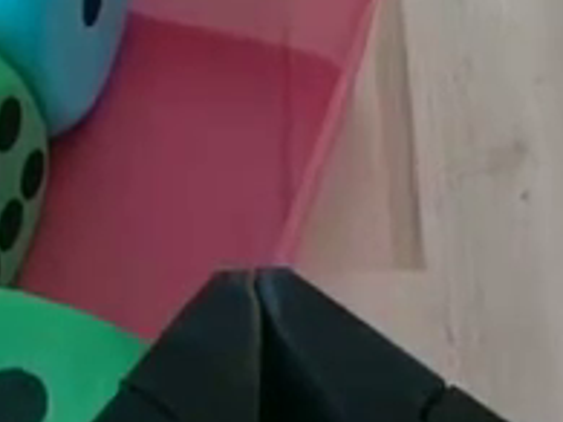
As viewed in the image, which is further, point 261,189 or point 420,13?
point 420,13

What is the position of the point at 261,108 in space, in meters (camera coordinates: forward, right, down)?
(0.341, -0.008, -0.038)

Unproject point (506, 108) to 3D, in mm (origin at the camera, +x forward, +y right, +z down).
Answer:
(340, 78, -37)

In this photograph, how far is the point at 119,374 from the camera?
211 millimetres

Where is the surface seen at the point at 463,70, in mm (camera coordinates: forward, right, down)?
(349, 65, -52)

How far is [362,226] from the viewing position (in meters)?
0.32

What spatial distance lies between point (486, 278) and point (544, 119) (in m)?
0.07

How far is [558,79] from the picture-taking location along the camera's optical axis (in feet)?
1.13

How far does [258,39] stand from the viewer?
35.7 centimetres

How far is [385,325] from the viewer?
0.991ft

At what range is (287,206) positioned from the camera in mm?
321

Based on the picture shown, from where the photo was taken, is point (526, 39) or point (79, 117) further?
point (526, 39)

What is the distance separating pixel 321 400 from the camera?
0.08 meters

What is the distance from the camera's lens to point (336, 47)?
35.3 cm

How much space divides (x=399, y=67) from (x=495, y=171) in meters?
0.05

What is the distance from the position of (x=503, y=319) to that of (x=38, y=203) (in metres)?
0.15

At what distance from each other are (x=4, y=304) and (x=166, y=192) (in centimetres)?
11.5

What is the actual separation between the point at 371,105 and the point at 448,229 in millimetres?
55

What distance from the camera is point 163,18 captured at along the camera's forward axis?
363 millimetres

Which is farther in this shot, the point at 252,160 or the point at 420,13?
the point at 420,13

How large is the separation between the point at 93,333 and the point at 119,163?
0.12m
